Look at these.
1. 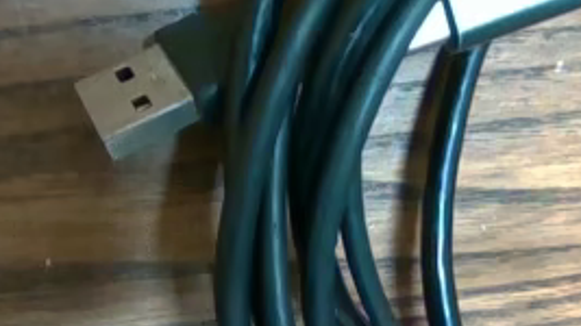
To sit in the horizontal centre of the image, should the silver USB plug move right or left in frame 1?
Right
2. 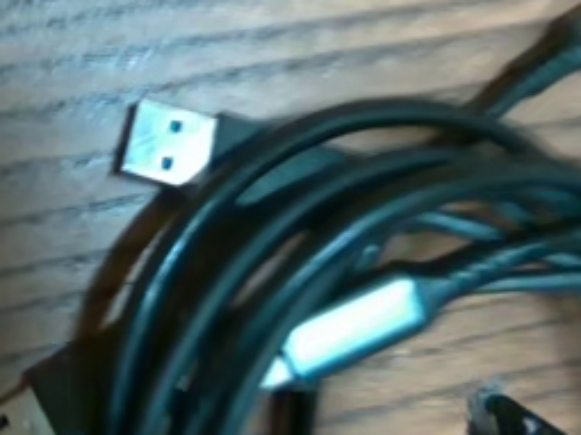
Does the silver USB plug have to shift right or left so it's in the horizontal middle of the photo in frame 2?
Right
